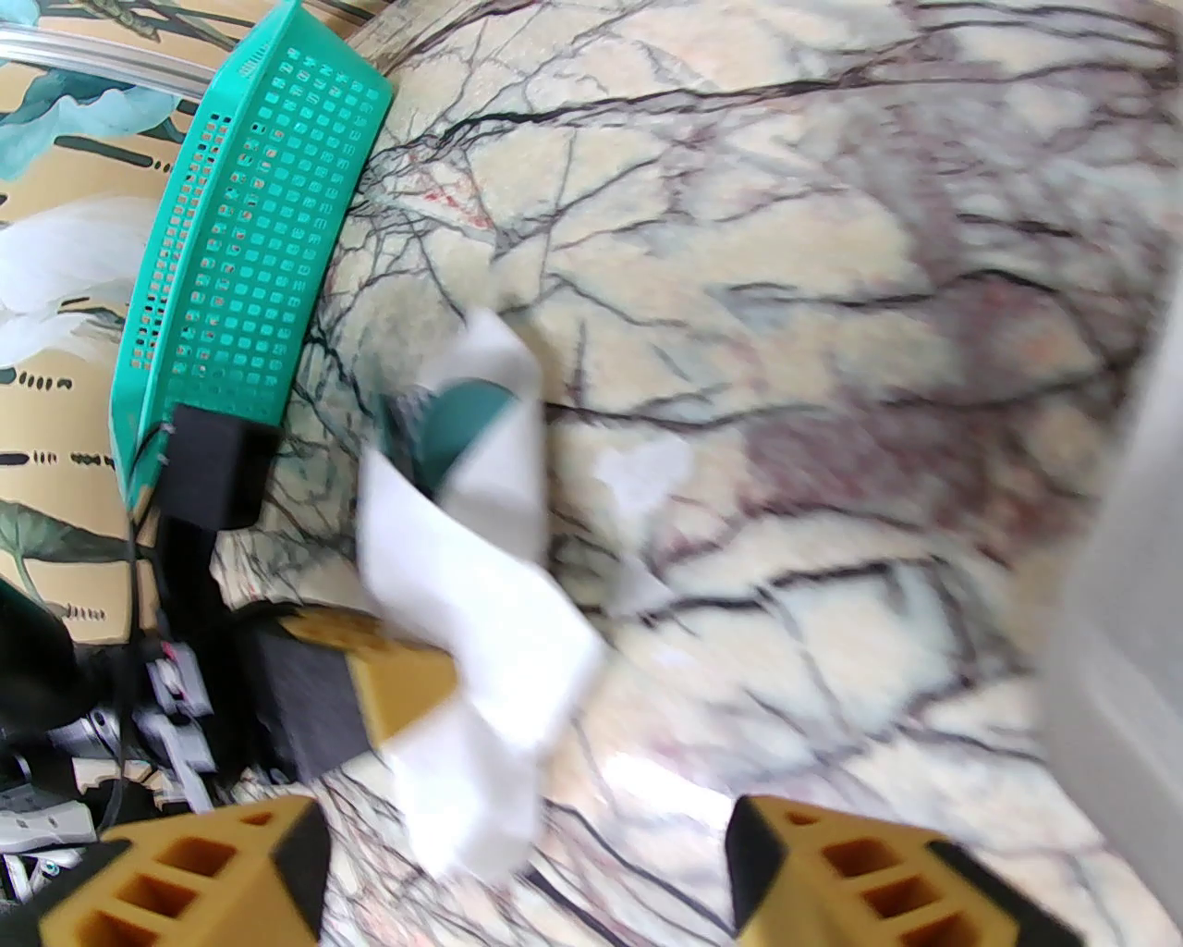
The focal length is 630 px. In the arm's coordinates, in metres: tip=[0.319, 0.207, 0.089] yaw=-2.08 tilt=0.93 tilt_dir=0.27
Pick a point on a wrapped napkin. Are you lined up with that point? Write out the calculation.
Wrapped napkin: at (480, 574)
Going straight down, the gripper lands at: (768, 686)
Offset right in the picture ~ -0.084 m
Offset up in the picture ~ 0.032 m
Picture right, in the arm's axes = (cos(yaw), sin(yaw)) = (cos(-2.08), sin(-2.08)) = (-0.487, -0.873)
Picture up, in the arm's axes = (-sin(yaw), cos(yaw)) = (0.873, -0.487)
Move = offset right * picture right + offset up * picture up = -0.084 * (-0.487, -0.873) + 0.032 * (0.873, -0.487) = (0.069, 0.058) m
Goal = tip + move = (0.319, 0.207) + (0.069, 0.058) = (0.388, 0.265) m
Length of the move = sqrt(0.069**2 + 0.058**2) = 0.090 m
Lined up (within 0.02 m)? 0.090 >= 0.02, so no
